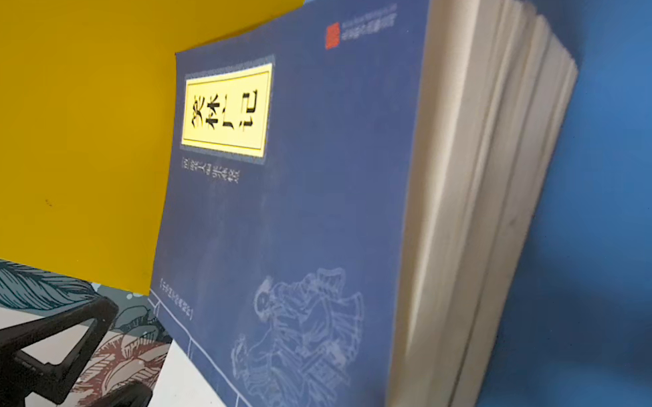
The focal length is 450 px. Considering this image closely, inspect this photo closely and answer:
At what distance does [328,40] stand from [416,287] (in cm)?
6.9

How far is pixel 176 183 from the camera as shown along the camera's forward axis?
23.5cm

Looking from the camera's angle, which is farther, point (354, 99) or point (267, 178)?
point (267, 178)

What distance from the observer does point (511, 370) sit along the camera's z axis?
0.385 ft

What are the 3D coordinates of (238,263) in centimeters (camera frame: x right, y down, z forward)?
(-3.3, 2.1, 16.6)

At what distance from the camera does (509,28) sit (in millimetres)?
104

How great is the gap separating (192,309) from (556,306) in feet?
0.474

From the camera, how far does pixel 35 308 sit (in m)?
0.567

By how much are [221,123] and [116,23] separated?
84 millimetres

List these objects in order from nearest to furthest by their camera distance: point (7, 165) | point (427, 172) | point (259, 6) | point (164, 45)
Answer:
point (427, 172) < point (7, 165) < point (164, 45) < point (259, 6)

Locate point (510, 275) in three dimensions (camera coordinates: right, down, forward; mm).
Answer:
(50, 18, 122)

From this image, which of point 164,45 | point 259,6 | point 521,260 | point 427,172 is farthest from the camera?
point 259,6

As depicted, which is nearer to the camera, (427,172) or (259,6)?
(427,172)

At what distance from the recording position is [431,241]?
0.320 feet

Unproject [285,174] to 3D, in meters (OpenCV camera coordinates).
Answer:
(-0.013, -0.008, 0.143)

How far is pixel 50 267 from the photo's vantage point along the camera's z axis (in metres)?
0.220

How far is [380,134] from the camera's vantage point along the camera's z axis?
0.348 feet

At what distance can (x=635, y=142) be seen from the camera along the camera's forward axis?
0.113 m

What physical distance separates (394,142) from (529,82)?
41 millimetres

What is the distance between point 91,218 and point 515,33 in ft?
0.684

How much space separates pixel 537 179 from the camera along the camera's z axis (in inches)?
4.88

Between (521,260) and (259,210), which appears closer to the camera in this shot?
(521,260)
